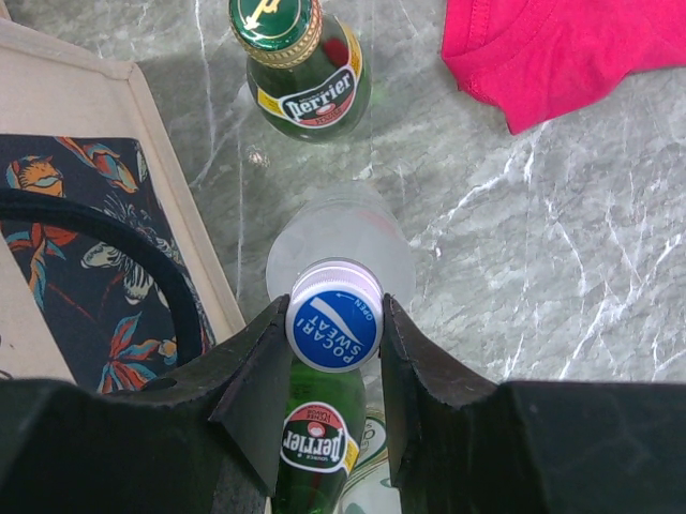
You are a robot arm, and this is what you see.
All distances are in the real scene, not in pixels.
The point at (453,454) is how far from the point at (362,342)? Answer in a sentence. Between the point at (362,342) and the point at (453,454), the distance is 7 cm.
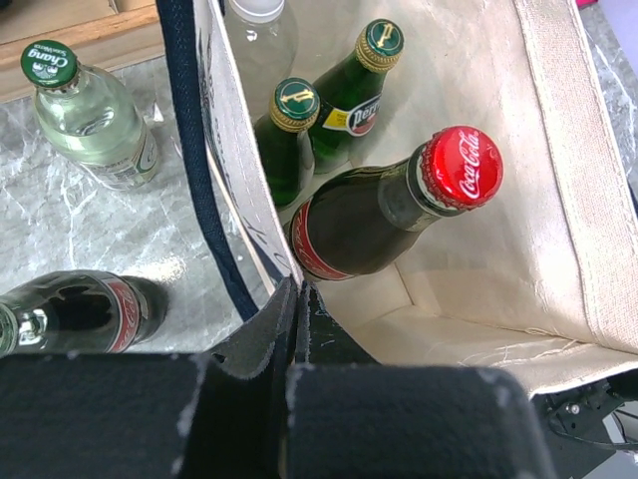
The point at (545,289) is how far from the point at (215,450)? Answer in a sentence. Between the point at (215,450) and the point at (545,289), the distance is 23 cm.
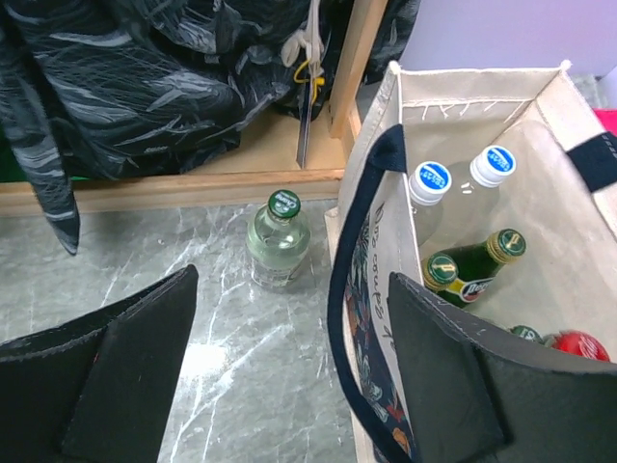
The point at (182,404) is how far from the point at (313,209)? Answer in a sentence. Between the point at (313,209) and the point at (182,404), the distance is 28 cm.
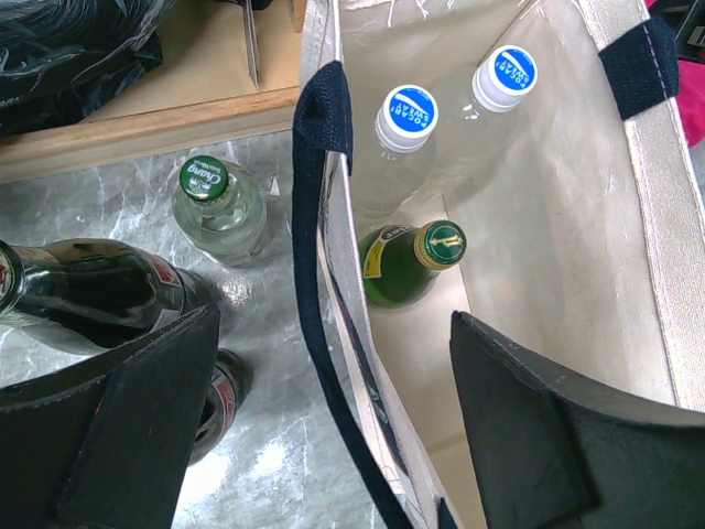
The point at (433,194) is how far from the point at (575,474)? Answer in a sentence. Between the point at (575,474) and the point at (433,194), the distance is 33 cm.
